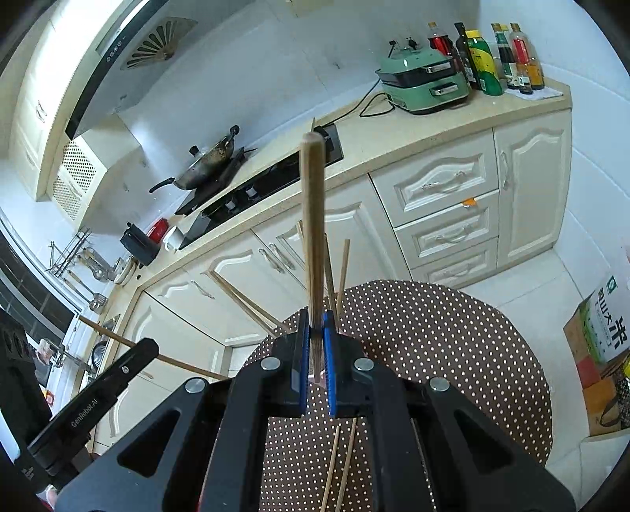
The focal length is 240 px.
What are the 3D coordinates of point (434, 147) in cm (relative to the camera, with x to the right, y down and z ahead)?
(31.6, -28.9, 53.8)

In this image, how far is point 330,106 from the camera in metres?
0.967

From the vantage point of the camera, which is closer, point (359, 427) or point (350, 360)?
point (350, 360)

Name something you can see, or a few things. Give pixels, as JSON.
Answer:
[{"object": "carton", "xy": [608, 315]}]

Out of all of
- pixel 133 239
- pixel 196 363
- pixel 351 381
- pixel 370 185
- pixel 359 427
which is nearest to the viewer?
pixel 351 381

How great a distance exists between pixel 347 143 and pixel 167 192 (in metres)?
1.192

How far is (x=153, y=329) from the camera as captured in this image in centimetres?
103.4

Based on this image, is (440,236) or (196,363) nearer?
(440,236)

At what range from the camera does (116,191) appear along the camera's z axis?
1.241m

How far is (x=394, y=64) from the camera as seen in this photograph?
1.829 ft

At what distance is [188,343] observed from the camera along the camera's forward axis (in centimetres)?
121.6

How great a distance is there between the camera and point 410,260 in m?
0.849

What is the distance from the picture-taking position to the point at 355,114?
90.7cm

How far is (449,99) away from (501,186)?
0.318m

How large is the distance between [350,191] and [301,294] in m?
0.512

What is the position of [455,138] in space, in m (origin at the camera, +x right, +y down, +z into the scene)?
(0.374, -0.313, 0.508)

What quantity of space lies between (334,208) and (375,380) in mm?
656

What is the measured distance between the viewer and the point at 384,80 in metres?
0.683
